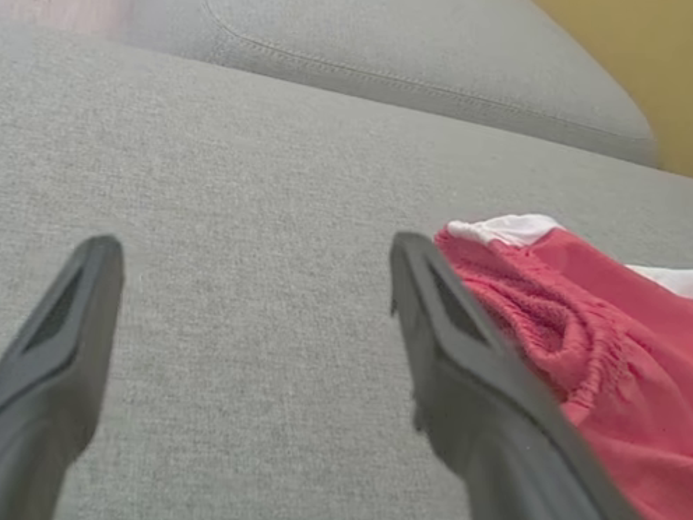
> Report the depth value at the surface at [358, 357]. Tell me briefly.
Estimated at 0.270 m.
> So how far away from us is the surface at [42, 217] in this picture? Answer in a sentence.
It's 0.259 m away.
> Checking: how far is the surface at [104, 220] from my camera right now? Answer in a sentence.
It's roughly 0.270 m from the lens.
> how far is it the surface at [38, 438] to the surface at [281, 20]
Tell me briefly.
Approximately 0.604 m.
> Give the range difference of the surface at [139, 182] relative to the surface at [38, 438]. Tell me briefly.
0.226 m farther.
> Of the surface at [281, 20] and the surface at [25, 466], which lies nearer to the camera? Tell me briefly.
The surface at [25, 466].
